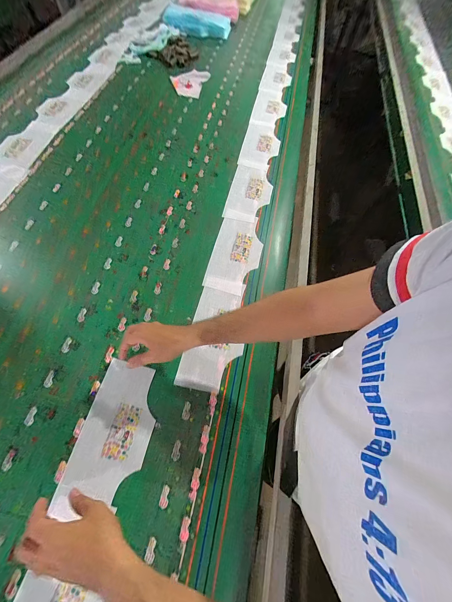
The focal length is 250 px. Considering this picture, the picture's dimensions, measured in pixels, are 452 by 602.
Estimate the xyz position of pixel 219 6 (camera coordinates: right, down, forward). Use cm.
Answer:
(-4.1, -183.6, 153.4)

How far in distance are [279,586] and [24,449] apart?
0.524 metres

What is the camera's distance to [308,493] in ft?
1.230

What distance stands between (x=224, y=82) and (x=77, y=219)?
1031 mm

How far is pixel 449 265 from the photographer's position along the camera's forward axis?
225mm

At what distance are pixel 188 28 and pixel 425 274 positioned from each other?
6.300 ft

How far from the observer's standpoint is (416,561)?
18.0cm

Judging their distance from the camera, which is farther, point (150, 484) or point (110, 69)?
point (110, 69)

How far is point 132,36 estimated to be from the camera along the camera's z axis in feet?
4.521

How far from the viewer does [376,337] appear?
304 mm

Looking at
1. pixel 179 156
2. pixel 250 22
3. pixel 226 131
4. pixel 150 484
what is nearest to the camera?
pixel 150 484

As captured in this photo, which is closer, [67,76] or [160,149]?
[160,149]

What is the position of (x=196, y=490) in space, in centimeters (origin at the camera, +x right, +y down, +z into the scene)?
(-5.7, 36.5, 47.3)

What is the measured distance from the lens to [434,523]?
175mm

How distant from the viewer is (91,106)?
1009mm

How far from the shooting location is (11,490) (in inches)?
17.75

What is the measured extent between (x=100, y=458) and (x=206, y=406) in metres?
0.223

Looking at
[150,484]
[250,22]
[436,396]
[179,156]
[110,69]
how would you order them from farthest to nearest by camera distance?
[250,22]
[110,69]
[179,156]
[150,484]
[436,396]

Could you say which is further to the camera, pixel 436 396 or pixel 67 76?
pixel 67 76

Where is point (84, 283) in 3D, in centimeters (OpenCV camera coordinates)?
(-36.7, -4.4, 64.0)

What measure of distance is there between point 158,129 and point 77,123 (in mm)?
312

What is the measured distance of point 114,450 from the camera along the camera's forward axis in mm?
488

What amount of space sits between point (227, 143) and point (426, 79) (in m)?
1.327
